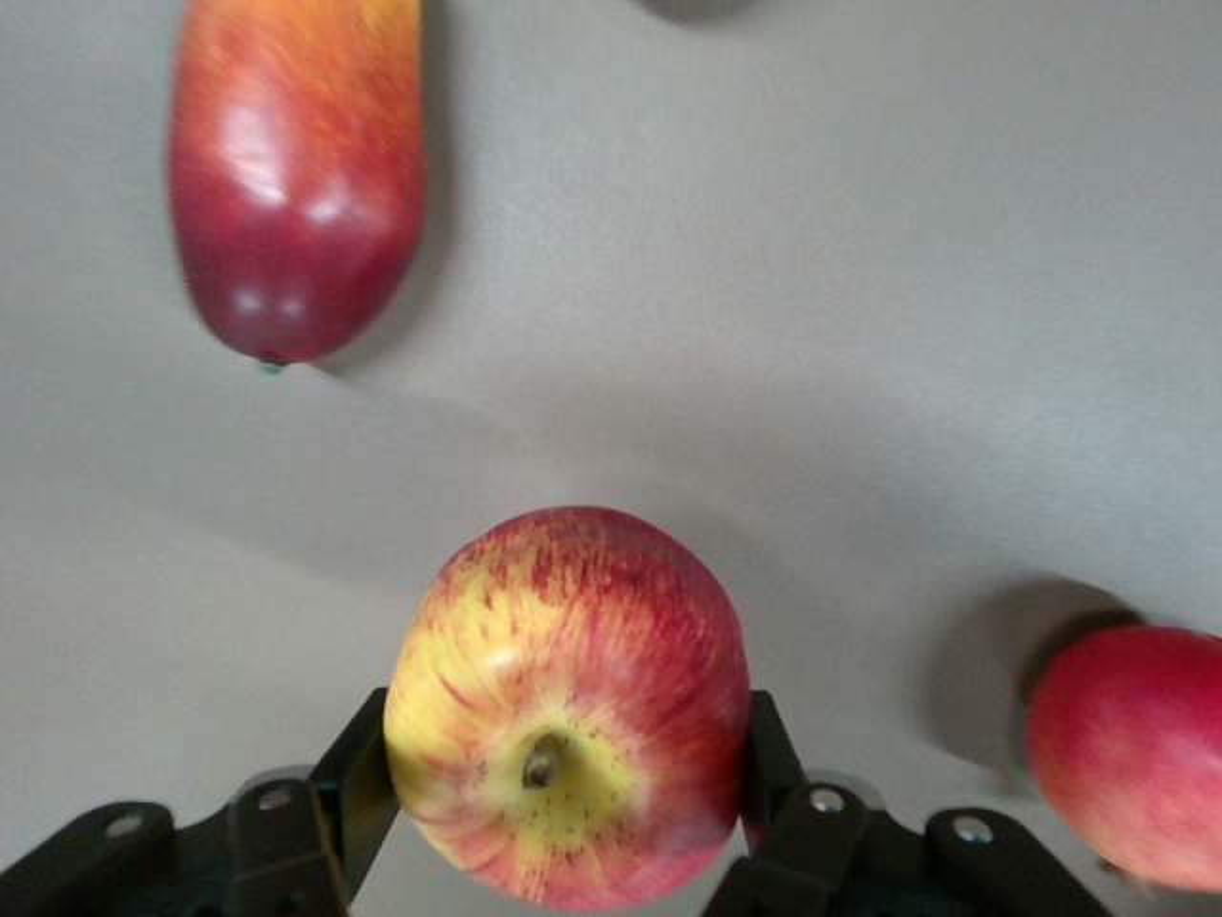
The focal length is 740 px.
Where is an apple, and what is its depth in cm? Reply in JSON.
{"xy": [569, 692], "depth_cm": 12.1}
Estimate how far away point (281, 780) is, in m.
0.115
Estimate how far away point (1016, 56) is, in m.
0.227
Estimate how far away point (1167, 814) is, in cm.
20.8
